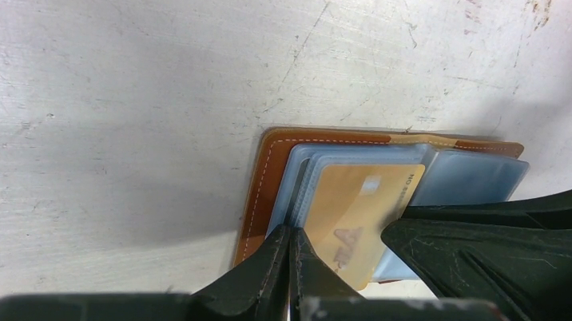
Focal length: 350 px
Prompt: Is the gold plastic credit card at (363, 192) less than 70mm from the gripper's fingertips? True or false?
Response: True.

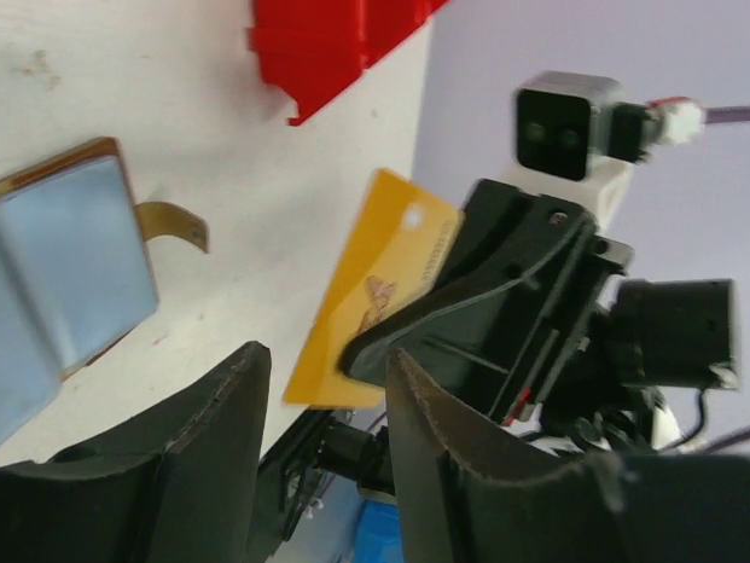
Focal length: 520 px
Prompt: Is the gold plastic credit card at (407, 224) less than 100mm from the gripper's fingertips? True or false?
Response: True.

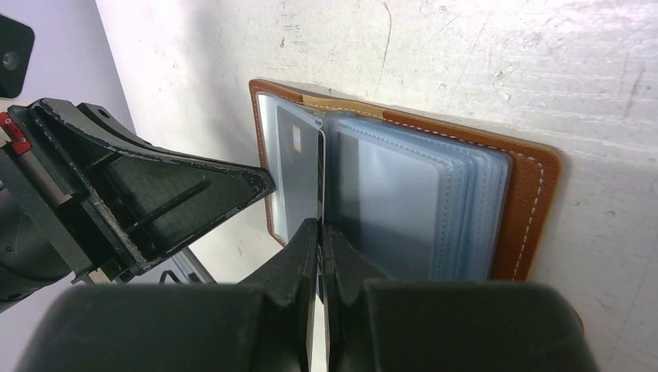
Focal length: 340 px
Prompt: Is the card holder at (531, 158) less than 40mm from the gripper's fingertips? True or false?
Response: False.

